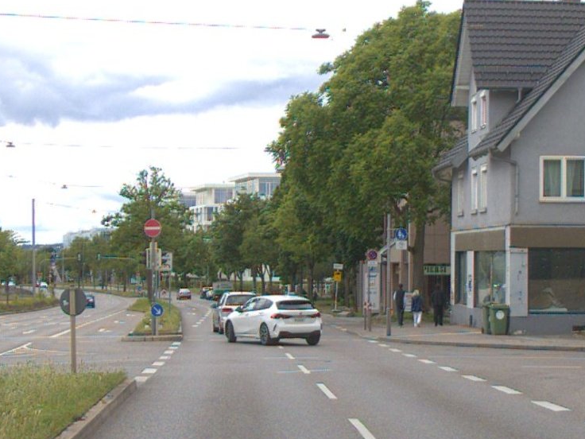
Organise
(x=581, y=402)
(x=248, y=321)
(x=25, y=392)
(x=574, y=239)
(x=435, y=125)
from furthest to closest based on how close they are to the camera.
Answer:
1. (x=435, y=125)
2. (x=574, y=239)
3. (x=248, y=321)
4. (x=581, y=402)
5. (x=25, y=392)

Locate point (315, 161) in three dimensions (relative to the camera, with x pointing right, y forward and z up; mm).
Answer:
(1109, 61936, 2614)

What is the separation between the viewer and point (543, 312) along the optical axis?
144 feet

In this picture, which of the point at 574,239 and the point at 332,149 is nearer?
the point at 574,239

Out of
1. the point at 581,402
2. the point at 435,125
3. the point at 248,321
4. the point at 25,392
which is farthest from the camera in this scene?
the point at 435,125

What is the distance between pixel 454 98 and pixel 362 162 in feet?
27.7

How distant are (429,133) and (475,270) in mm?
14783

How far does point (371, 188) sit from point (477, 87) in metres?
12.7

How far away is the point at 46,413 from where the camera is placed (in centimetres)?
1282

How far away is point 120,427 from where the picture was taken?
14269mm

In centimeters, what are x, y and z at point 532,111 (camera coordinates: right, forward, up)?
(807, 4364, 345)

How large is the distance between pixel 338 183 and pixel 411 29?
816 cm

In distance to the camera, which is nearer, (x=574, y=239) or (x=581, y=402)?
(x=581, y=402)

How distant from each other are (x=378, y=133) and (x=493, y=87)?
13.7 metres

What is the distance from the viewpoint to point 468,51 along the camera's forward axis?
50780 mm

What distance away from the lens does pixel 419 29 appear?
6270 centimetres

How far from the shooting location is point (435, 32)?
205 feet

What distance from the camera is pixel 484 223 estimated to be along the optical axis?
48.6m

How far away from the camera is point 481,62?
156ft

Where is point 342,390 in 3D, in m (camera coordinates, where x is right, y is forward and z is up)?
(0.79, 20.51, -2.61)

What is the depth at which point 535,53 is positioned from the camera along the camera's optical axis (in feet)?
158

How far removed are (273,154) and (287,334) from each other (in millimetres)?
26315

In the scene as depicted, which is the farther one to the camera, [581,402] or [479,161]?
[479,161]
